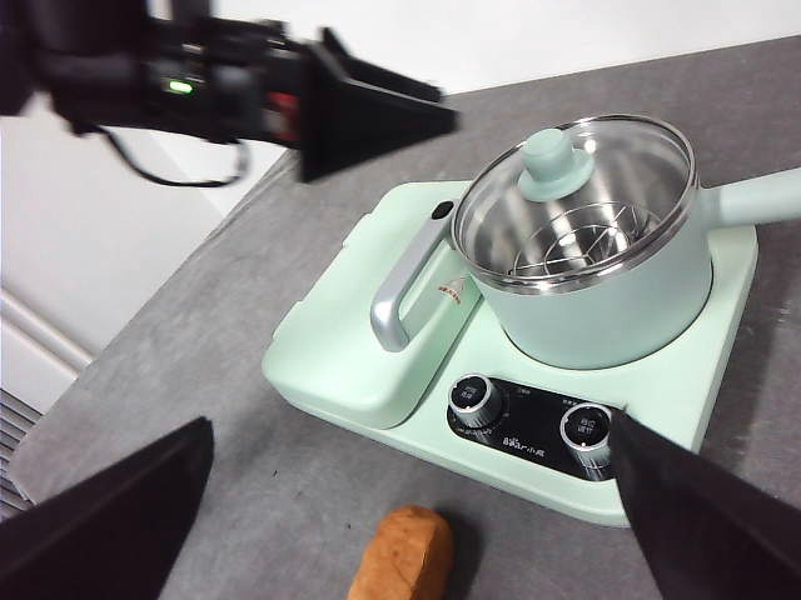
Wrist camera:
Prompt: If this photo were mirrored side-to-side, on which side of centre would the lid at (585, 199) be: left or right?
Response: left

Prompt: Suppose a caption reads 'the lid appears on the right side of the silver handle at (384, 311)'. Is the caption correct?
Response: yes

